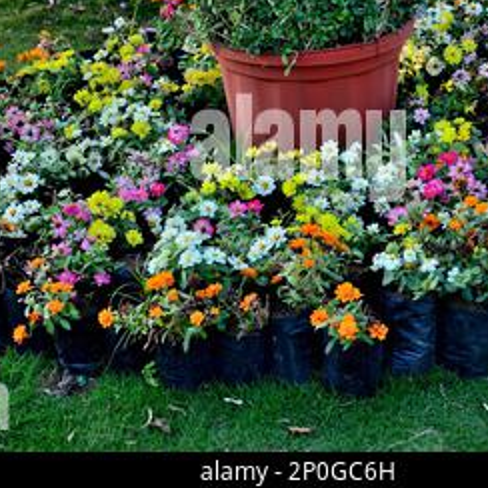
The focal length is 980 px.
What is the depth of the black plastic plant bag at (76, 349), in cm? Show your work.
Edges: (84, 315), (84, 375)
True span ≈ 22.8 cm
Span in pixels = 375 - 315 = 60 px
Depth = focal length · true span / span in pixels = 980 · 22.8 / 60 = 372.4 cm
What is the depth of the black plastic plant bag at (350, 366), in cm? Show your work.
Edges: (322, 369), (383, 369)
True span ≈ 22.1 cm
Span in pixels = 383 - 322 = 61 px
Depth = focal length · true span / span in pixels = 980 · 22.1 / 61 = 355.0 cm
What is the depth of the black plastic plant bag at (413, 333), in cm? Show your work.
Edges: (401, 294), (404, 375)
True span ≈ 30.5 cm
Span in pixels = √((404 - 401)² + (375 - 294)²) = 81 px
Depth = focal length · true span / span in pixels = 980 · 30.5 / 81 = 369.0 cm
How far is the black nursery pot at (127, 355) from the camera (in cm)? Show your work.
Edges: (106, 357), (150, 357)
True span ≈ 16.8 cm
Span in pixels = 150 - 106 = 44 px
Depth = focal length · true span / span in pixels = 980 · 16.8 / 44 = 374.2 cm
